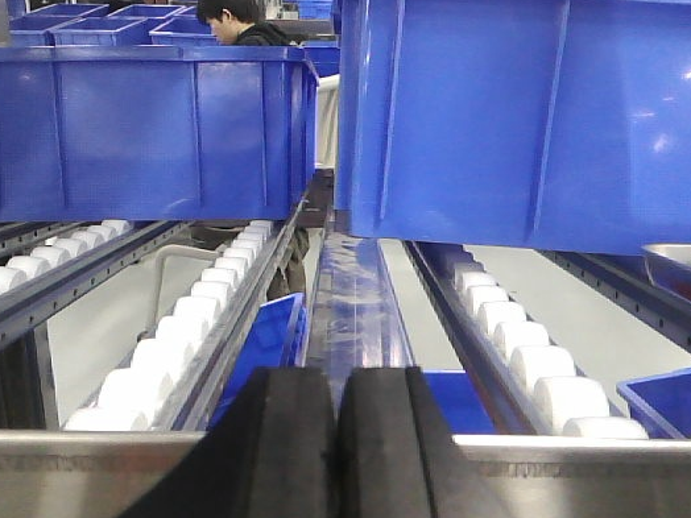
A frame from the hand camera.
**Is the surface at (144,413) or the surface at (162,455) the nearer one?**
The surface at (162,455)

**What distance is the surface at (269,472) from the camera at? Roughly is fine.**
79 mm

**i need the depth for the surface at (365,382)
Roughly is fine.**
100 mm

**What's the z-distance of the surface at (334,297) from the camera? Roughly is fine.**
366 mm

